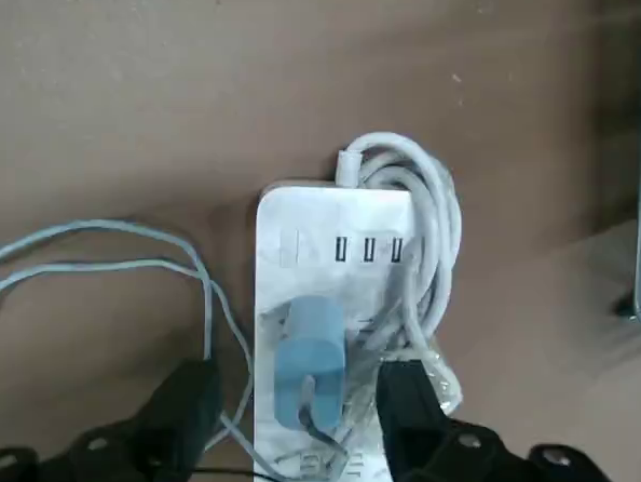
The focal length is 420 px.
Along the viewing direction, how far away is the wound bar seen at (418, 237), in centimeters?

The camera sees the wound bar seen at (418, 237) at a depth of 19.5 centimeters.

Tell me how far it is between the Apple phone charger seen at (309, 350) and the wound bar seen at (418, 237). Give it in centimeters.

Measured in 3D, the distance from the Apple phone charger seen at (309, 350) to the wound bar seen at (418, 237) is 7.6 centimeters.

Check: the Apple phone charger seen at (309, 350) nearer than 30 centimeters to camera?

Yes.

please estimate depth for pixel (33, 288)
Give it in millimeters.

From the viewpoint of this photo, pixel (33, 288) is 190 millimeters away.

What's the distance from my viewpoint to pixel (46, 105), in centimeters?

Relative to the camera, pixel (46, 105) sits at a depth of 17.6 centimeters.

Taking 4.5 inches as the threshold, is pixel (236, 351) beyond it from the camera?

Yes.

